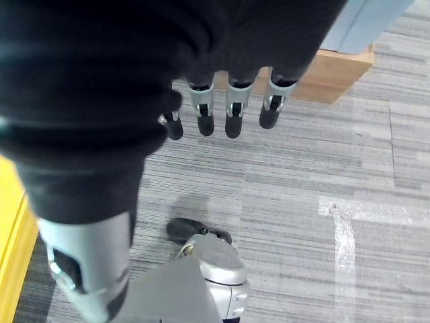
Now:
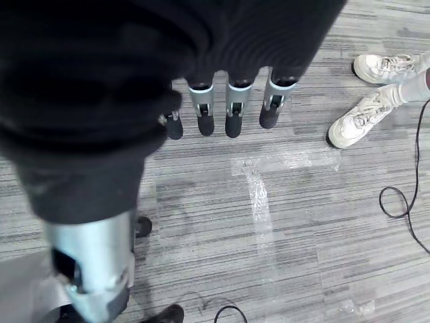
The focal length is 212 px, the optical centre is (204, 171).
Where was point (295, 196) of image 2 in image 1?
[387, 254]
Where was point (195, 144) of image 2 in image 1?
[286, 174]
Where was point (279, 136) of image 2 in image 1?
[377, 185]
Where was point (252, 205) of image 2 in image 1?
[336, 251]
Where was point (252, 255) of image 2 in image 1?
[327, 306]
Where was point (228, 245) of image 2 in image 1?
[303, 286]
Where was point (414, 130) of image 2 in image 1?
out of view
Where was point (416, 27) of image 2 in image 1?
out of view
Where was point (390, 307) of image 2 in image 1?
out of view
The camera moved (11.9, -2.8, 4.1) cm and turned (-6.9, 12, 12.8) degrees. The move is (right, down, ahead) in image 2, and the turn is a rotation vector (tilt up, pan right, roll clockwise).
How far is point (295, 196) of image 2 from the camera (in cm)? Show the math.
In image 1: (387, 254)
Lens distortion: small
With the camera's turn undone = (387, 254) rotated by (6.9, -12, -12.8) degrees = (326, 186)
Parallax in x = 326 - 295 = 31 px
Pixels from centre = 326 - 204 = 122 px
Depth = (focal length * move right - pixels from centre * move ahead) / parallax = (212 * 11.9 - 122 * 4.1) / 31 = (2522.8 - 500.2) / 31 = 2022.6 / 31 = 65.2 cm
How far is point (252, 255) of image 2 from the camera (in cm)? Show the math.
In image 1: (327, 306)
Lens distortion: small
With the camera's turn undone = (327, 306) rotated by (6.9, -12, -12.8) degrees = (288, 241)
Parallax in x = 288 - 252 = 36 px
Pixels from centre = 288 - 204 = 84 px
Depth = (focal length * move right - pixels from centre * move ahead) / parallax = (212 * 11.9 - 84 * 4.1) / 36 = (2522.8 - 344.4) / 36 = 2178.4 / 36 = 60.5 cm
